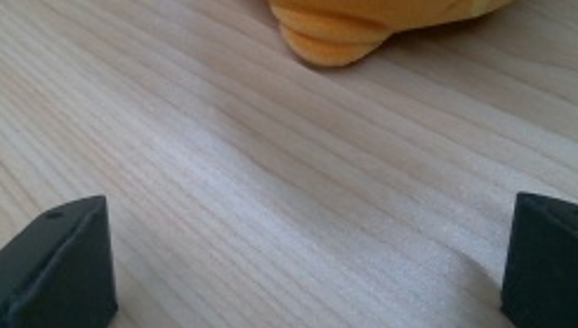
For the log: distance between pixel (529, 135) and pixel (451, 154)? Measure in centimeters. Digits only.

2.1

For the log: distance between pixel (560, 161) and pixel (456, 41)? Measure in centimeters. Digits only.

4.3

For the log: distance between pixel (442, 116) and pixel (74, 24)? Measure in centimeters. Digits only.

10.4

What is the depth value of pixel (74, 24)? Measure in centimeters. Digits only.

14.4

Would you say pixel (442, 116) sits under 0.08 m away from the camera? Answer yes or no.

no

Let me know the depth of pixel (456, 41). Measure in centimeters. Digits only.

14.5

